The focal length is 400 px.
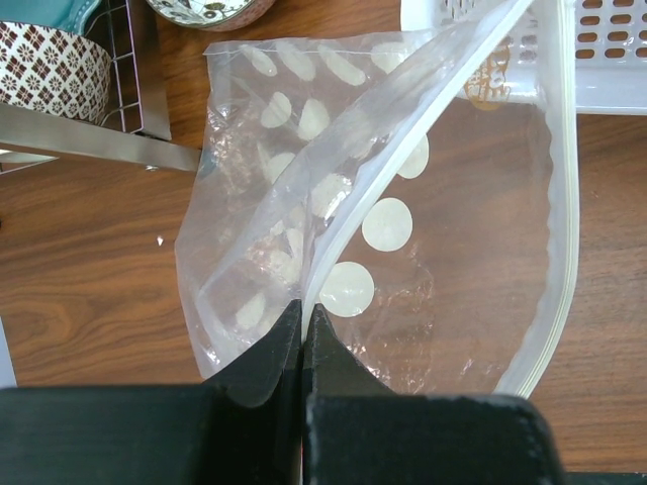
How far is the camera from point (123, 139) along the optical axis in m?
0.241

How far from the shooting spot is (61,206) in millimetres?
379

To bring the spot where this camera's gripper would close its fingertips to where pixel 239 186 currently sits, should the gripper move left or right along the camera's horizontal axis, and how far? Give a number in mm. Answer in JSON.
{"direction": "left", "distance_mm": 65}

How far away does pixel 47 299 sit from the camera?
0.397 m

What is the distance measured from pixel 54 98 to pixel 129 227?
0.143m

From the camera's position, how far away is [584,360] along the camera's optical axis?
0.261 metres

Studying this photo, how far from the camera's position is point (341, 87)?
0.949 ft

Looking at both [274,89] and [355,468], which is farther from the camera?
[274,89]

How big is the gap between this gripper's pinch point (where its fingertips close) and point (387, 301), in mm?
156

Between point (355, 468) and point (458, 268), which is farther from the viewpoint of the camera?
point (458, 268)

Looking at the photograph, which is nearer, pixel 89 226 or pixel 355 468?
pixel 355 468

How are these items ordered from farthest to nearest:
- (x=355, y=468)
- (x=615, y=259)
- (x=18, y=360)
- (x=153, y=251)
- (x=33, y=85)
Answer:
(x=18, y=360), (x=153, y=251), (x=615, y=259), (x=33, y=85), (x=355, y=468)

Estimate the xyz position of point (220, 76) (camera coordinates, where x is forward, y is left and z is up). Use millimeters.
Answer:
(313, 87, 136)

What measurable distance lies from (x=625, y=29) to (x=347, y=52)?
170 mm

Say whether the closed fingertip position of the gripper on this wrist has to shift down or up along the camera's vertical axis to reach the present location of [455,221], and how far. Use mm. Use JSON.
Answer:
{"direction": "up", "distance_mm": 42}

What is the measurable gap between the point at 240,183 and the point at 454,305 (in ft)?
0.627

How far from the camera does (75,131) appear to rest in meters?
0.210

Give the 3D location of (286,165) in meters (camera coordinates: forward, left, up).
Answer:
(0.303, 0.033, 0.062)

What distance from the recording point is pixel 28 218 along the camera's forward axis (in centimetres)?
39.2

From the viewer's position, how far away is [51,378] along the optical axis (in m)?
0.406

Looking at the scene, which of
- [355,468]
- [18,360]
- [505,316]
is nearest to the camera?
[355,468]

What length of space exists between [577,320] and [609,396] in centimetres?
5.4

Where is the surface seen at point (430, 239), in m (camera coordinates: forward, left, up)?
(0.288, -0.073, 0.004)

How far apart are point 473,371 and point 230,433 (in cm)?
28.2

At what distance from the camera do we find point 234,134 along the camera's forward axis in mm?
316

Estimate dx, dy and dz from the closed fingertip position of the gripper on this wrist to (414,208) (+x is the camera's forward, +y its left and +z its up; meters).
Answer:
(0.140, -0.070, 0.052)

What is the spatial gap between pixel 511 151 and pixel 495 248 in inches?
2.64
